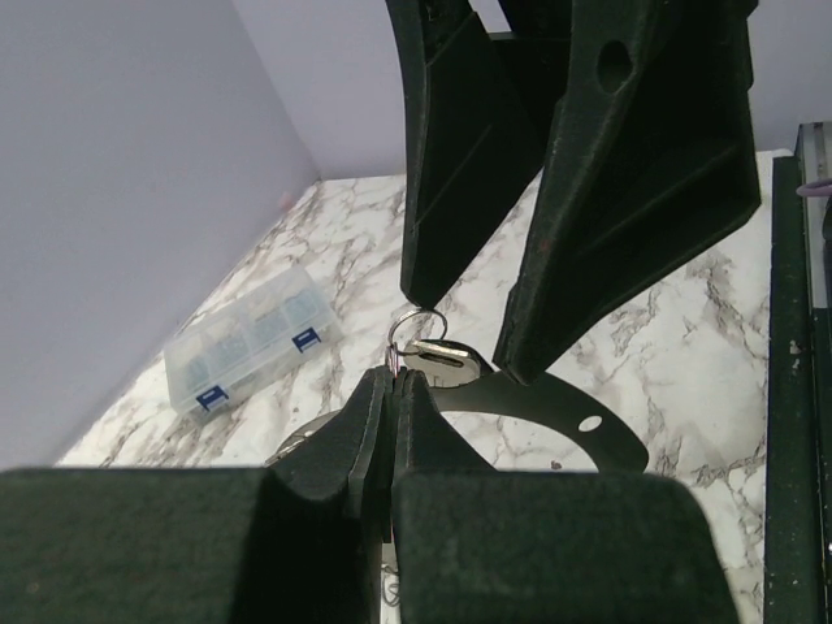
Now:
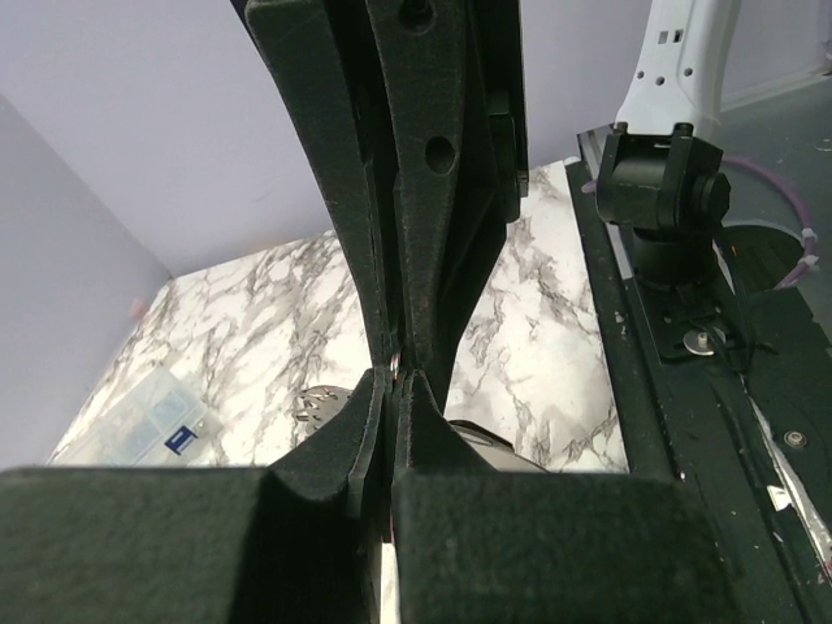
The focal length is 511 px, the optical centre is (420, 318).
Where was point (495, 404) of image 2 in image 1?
[626, 401]
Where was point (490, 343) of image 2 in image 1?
[635, 335]
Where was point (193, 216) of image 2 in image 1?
[355, 124]
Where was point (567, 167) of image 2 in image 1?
[775, 159]
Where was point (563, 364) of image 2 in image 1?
[715, 381]
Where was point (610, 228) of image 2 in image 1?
[812, 243]
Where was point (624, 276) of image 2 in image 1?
[816, 304]
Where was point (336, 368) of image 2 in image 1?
[464, 313]
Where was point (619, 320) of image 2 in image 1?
[793, 351]
